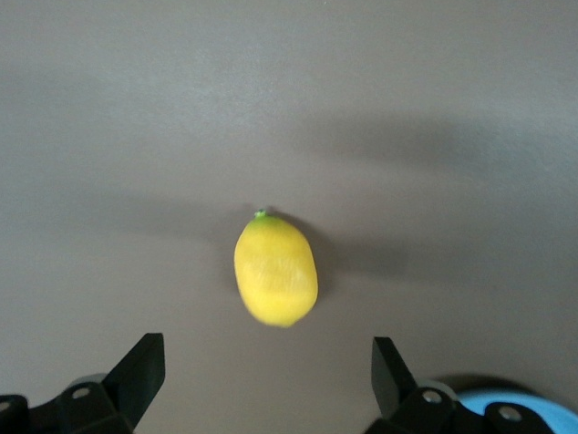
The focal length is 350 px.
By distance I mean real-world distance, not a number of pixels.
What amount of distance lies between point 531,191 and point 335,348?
21.5 centimetres

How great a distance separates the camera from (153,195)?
11.97 inches

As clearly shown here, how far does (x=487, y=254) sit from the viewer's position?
0.965 ft

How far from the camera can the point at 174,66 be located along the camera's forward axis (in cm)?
27.4

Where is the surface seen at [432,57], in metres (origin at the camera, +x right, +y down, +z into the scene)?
(0.105, -0.117, 0.258)

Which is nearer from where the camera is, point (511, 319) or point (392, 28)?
point (392, 28)

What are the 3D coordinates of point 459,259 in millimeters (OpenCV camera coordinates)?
(145, 36, 297)

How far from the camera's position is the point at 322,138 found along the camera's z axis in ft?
0.918

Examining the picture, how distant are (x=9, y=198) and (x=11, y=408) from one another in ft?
0.937

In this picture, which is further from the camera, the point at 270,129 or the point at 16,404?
the point at 270,129

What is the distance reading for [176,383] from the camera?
14.05 inches

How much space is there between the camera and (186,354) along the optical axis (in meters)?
0.346

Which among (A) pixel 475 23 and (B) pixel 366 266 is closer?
(A) pixel 475 23

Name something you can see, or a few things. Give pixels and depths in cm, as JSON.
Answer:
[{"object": "lemon", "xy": [275, 271], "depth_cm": 25.7}]

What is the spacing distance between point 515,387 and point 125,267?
381 millimetres

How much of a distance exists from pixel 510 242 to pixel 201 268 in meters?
0.266

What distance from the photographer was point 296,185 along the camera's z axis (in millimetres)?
292

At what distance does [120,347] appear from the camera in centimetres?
35.0
